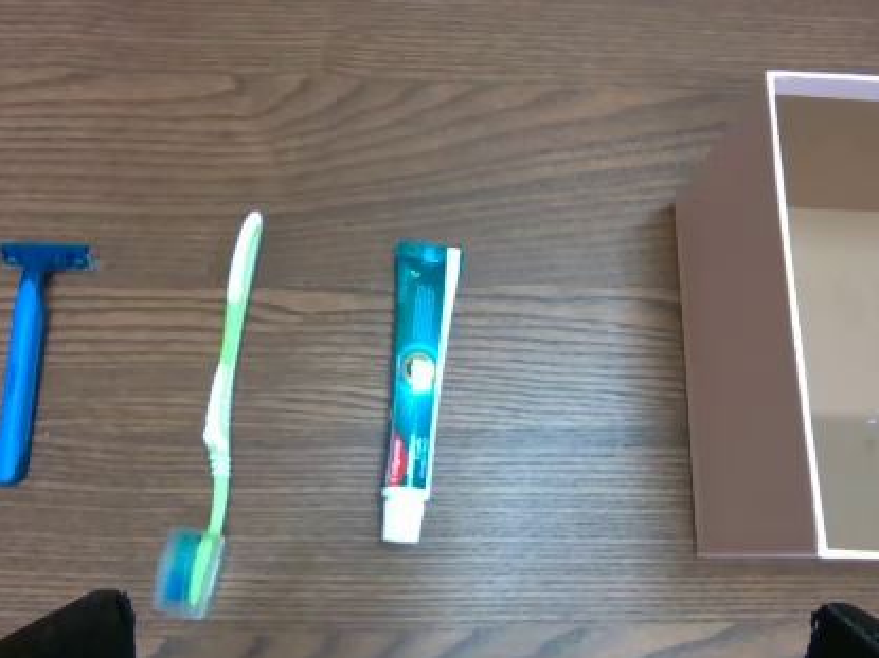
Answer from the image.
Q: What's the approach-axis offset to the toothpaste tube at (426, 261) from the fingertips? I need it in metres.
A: around 0.259 m
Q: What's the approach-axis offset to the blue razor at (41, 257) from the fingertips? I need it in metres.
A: around 0.242 m
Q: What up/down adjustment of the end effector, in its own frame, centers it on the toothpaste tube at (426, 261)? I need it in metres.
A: 0.023 m down
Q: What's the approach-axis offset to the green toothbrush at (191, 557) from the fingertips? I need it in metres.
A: around 0.157 m
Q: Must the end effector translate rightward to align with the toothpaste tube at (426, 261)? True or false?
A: false
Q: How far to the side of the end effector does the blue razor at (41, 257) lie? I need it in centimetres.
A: 20.3 cm left
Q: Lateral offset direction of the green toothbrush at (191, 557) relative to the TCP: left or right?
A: left
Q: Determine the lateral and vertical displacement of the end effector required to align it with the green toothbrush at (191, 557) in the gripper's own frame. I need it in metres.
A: 0.119 m left; 0.122 m down
